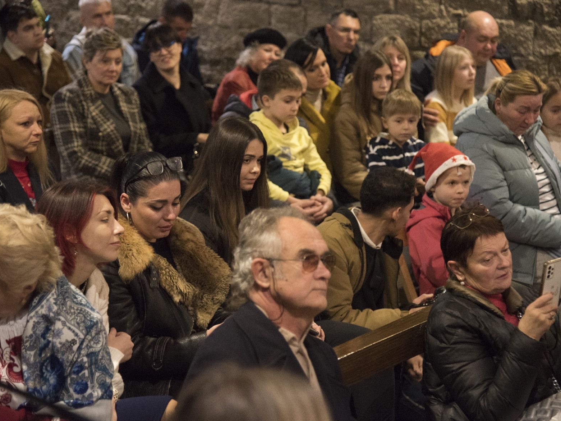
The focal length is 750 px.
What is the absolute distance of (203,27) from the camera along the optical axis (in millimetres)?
6426

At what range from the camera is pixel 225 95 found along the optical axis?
513 cm

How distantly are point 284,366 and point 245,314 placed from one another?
186mm

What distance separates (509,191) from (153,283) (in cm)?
225

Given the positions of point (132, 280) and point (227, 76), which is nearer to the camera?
point (132, 280)

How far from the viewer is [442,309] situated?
265 cm

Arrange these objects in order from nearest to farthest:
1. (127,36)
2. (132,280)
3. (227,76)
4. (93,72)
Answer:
(132,280)
(93,72)
(227,76)
(127,36)

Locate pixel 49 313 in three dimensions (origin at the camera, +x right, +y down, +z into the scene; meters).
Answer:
(-0.63, 0.28, 2.06)

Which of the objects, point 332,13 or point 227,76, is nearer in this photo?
point 227,76

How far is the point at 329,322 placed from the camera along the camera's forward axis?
307 cm

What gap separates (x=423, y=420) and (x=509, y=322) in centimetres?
81

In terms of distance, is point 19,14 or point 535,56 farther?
point 535,56

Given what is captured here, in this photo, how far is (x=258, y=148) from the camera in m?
3.37

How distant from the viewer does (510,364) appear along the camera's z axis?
2466mm

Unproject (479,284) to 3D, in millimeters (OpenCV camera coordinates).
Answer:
(737, 273, 2765)

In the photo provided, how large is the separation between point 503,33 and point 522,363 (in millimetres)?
4898

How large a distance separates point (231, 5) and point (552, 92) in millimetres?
3017

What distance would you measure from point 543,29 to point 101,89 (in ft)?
14.3

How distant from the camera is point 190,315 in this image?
2.80m

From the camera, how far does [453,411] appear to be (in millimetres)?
2573

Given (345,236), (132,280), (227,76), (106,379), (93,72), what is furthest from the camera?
(227,76)

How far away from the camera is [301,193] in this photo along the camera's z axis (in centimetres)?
441

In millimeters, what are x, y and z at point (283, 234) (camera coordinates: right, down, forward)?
(8, 70, 2137)
